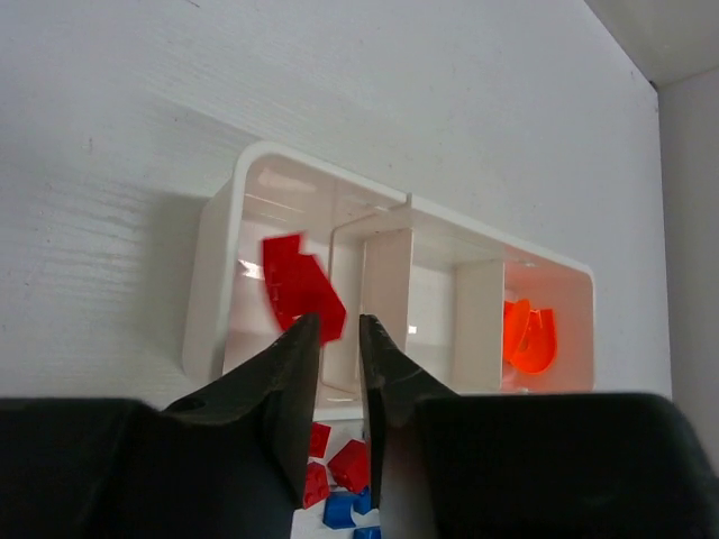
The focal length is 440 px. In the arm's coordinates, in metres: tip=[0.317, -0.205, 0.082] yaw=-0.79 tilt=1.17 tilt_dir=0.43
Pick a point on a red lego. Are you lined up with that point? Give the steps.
Red lego: pixel (294, 282)
Spot straight below the gripper: (244, 330)
Error right in the picture ≈ -0.005 m (measured parallel to the ground, though from here the point appears right of the landing spot)
Error up in the picture ≈ 0.016 m
Picture right, in the arm's axes = (cos(yaw), sin(yaw)) = (cos(-0.79), sin(-0.79)) = (0.704, -0.710)
Picture up, in the arm's axes = (-sin(yaw), cos(yaw)) = (0.710, 0.704)
Move = error right × picture right + error up × picture up = -0.005 × (0.704, -0.710) + 0.016 × (0.710, 0.704) = (0.008, 0.015) m
Target = tip + move = (0.317, -0.205) + (0.008, 0.015) = (0.325, -0.190) m
Distance to move = √(0.008² + 0.015²) = 0.017 m
Lined up (within 0.02 m)? 0.017 < 0.02, so yes
